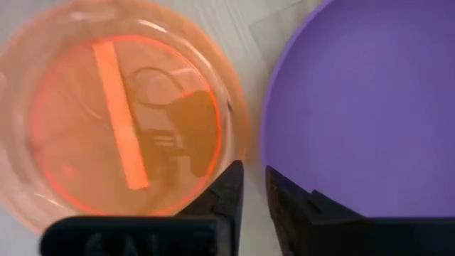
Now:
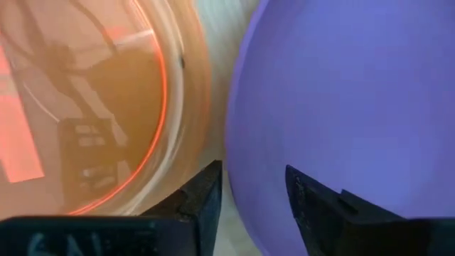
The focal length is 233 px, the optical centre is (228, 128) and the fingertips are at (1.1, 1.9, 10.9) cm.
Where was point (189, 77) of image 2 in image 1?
[234, 117]
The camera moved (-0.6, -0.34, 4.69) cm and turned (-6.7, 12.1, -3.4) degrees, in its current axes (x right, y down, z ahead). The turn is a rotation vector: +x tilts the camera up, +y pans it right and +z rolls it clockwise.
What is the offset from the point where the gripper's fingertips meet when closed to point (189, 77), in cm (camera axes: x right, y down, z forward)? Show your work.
In image 1: (234, 117)
Lens distortion: small, but the parallax is too slight for a reliable depth
Depth by eye ≈ 10.4 cm
Right of the camera = (x − centre x) × depth ÷ focal length = (189 − 228) × 10.4 ÷ 233 = -1.7 cm
Down from the camera = (y − centre y) × depth ÷ focal length = (77 − 128) × 10.4 ÷ 233 = -2.3 cm
Offset = (right, down, depth) − fingertips = (-1.7, -2.3, 10.4) − (1.1, 1.9, 10.9) = (-2.8, -4.2, -0.5) cm
Is that point where the fingertips would close? no
